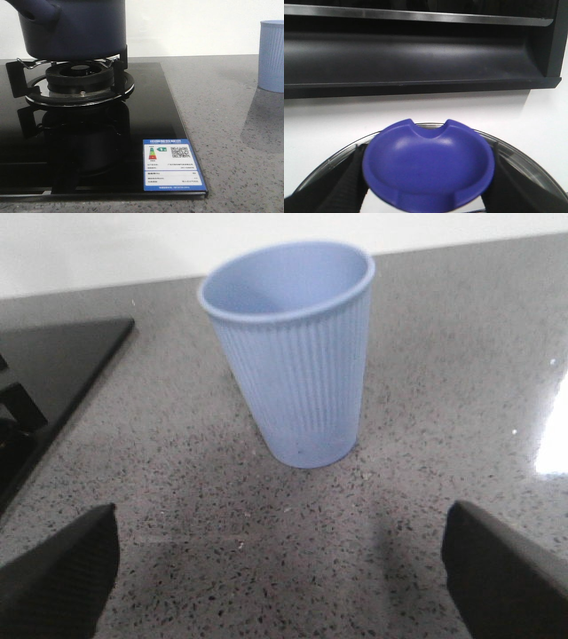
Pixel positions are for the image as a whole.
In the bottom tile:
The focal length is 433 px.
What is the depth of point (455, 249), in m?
0.437
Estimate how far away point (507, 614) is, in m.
0.081
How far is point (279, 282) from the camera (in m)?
0.238
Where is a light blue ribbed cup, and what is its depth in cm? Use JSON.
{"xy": [293, 356], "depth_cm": 18.7}
